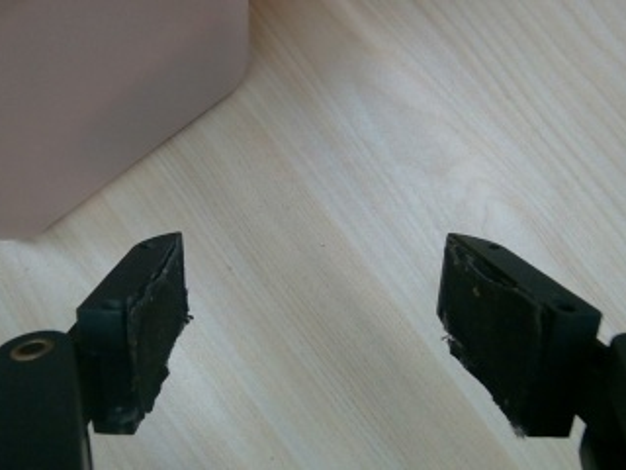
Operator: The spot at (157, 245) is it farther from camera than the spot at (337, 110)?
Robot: No.
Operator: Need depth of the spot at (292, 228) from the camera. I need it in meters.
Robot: 0.203
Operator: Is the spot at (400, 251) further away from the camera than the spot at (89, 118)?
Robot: Yes.
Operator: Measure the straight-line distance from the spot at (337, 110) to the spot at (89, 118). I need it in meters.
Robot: 0.117
